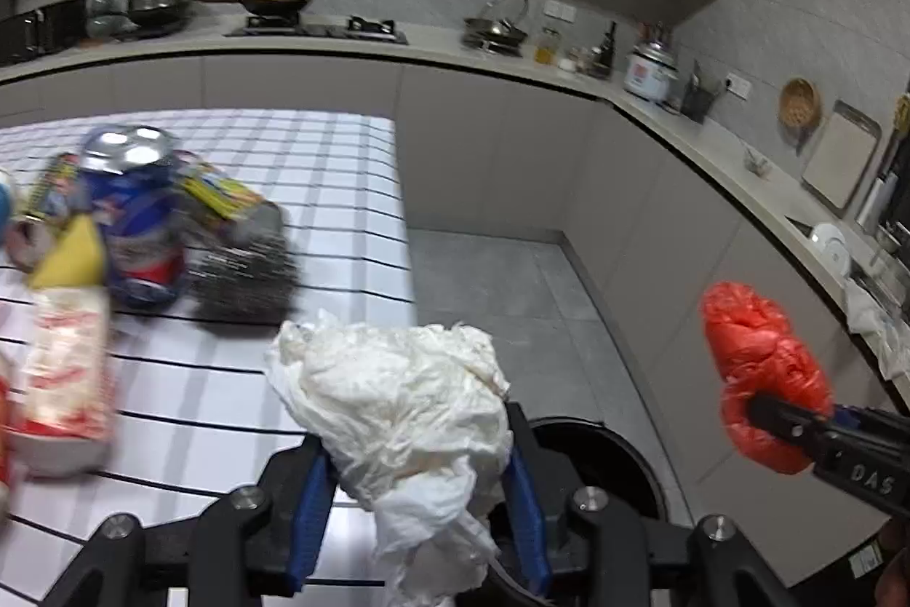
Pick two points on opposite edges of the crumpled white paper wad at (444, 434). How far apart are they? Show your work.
Physical span ≈ 4.1 cm
Endpoints: (340, 481), (505, 408)
Apparent span = √((505 - 340)² + (481 - 408)²) = 180 px
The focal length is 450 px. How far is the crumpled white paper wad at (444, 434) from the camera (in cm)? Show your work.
Distance = focal length × physical span / apparent span = 450 × 4.1 / 180 = 10.2 cm
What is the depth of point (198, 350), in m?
0.242
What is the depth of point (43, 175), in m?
0.279
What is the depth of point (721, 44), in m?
1.456
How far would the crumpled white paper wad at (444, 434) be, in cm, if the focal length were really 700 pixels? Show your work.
Distance = focal length × physical span / apparent span = 700 × 4.1 / 180 = 15.9 cm
